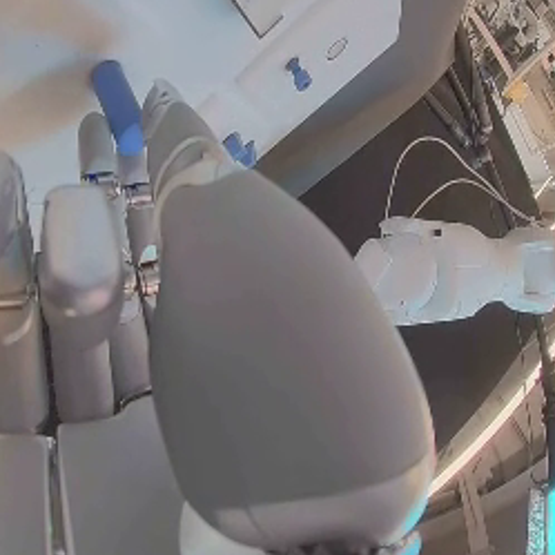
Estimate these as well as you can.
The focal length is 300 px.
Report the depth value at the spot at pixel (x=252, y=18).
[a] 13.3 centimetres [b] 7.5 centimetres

a

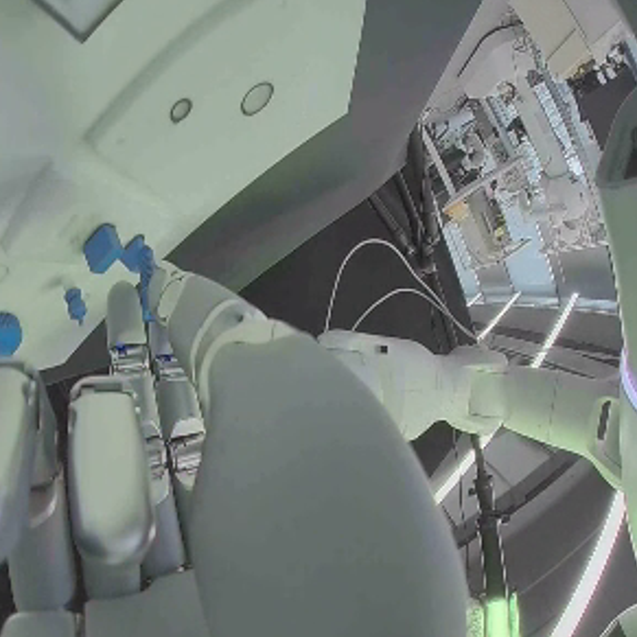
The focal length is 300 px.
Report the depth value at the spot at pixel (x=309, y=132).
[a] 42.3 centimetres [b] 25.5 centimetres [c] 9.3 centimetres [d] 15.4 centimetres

b

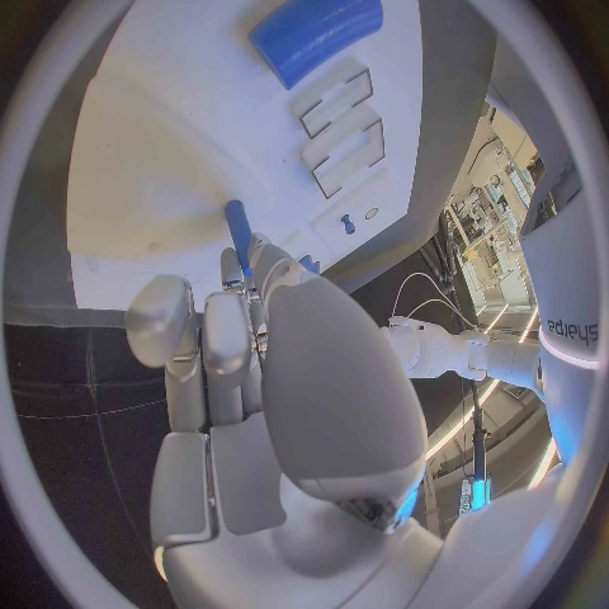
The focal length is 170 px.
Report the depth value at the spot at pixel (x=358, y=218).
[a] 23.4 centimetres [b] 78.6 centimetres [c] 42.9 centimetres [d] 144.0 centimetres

a

